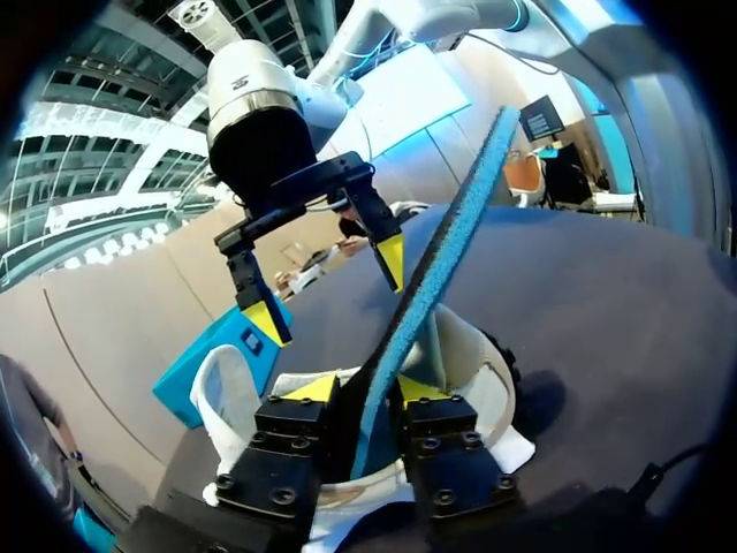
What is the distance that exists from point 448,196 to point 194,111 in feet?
16.793

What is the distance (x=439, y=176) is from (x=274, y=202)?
204.6 cm

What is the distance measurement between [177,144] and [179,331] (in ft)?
15.312

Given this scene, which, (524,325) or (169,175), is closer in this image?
(524,325)

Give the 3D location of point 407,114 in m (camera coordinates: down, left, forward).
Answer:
(-1.261, -0.305, 1.501)

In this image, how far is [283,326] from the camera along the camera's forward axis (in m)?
0.164

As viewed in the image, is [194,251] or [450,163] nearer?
[450,163]

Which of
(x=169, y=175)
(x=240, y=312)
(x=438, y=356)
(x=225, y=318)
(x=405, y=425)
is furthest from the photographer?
(x=169, y=175)

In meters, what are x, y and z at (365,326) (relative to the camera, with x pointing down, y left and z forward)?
(0.075, 0.001, 0.408)

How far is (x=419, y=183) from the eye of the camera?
77.24 inches

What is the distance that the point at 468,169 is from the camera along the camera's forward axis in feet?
5.784

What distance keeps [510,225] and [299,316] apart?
0.600 metres

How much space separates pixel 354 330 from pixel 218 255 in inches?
95.44

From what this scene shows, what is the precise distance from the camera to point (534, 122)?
152.0 cm

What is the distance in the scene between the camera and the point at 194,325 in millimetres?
1865

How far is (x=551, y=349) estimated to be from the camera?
16.0 centimetres

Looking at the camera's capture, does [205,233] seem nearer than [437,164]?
No

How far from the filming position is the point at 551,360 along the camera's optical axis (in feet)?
0.501

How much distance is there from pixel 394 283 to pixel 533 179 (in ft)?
5.805

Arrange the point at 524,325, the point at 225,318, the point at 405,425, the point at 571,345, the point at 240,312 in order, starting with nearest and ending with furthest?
the point at 405,425 → the point at 571,345 → the point at 524,325 → the point at 240,312 → the point at 225,318

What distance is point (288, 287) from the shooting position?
169.9 cm

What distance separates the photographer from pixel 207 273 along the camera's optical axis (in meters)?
2.130

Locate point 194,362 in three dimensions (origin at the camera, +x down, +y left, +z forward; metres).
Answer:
(0.148, 0.320, 0.352)
